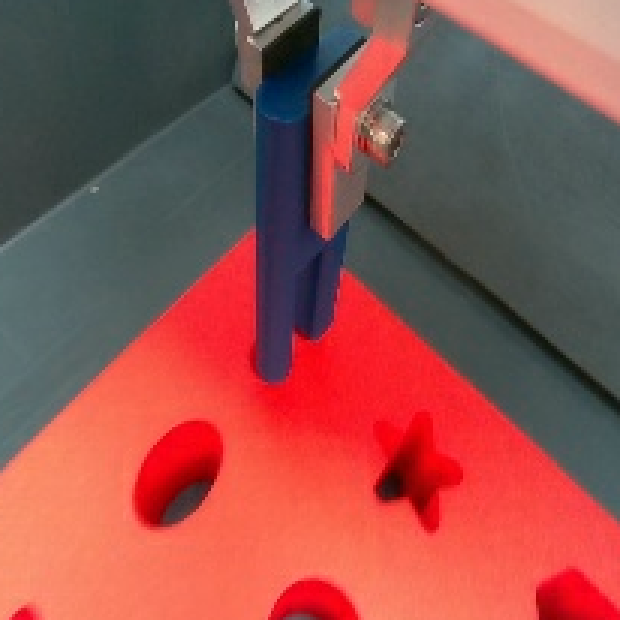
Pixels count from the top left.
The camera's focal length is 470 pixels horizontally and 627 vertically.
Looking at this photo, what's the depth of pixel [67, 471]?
About 175 mm.

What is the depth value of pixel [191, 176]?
About 326 mm.

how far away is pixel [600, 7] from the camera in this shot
About 62 mm.

